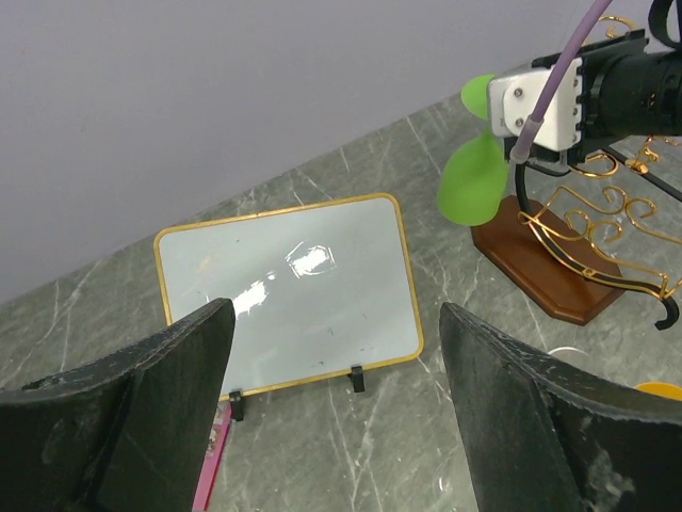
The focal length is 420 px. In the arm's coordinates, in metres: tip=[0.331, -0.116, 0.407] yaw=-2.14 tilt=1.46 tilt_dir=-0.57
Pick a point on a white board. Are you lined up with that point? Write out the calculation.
White board: at (315, 276)
Where the gripper would land if lowered vertically: (360, 468)
Offset right in the image ≈ -0.049 m
Offset up in the image ≈ 0.199 m
Image right, in the arm's axes = (cos(yaw), sin(yaw)) = (cos(-2.14), sin(-2.14)) = (-0.539, -0.842)
Image up, in the arm's axes = (-sin(yaw), cos(yaw)) = (0.842, -0.539)
Move = offset right × image right + offset up × image up = -0.049 × (-0.539, -0.842) + 0.199 × (0.842, -0.539) = (0.194, -0.066) m
New position = tip + move = (0.331, -0.116) + (0.194, -0.066) = (0.525, -0.182) m
Distance to move = √(0.194² + (-0.066)²) = 0.205 m
Lined up (within 0.02 m)? 0.205 ≥ 0.02, so no
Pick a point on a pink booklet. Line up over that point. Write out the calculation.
Pink booklet: at (205, 496)
Where the gripper would land if lowered vertically: (360, 468)
Offset right in the image ≈ -0.174 m
Offset up in the image ≈ -0.030 m
Image right, in the arm's axes = (cos(yaw), sin(yaw)) = (cos(-2.14), sin(-2.14)) = (-0.539, -0.842)
Image up, in the arm's axes = (-sin(yaw), cos(yaw)) = (0.842, -0.539)
Move = offset right × image right + offset up × image up = -0.174 × (-0.539, -0.842) + (-0.030) × (0.842, -0.539) = (0.069, 0.163) m
New position = tip + move = (0.331, -0.116) + (0.069, 0.163) = (0.400, 0.047) m
Distance to move = √(0.069² + 0.163²) = 0.177 m
Lined up to begin with (within 0.02 m)? 0.177 ≥ 0.02, so no
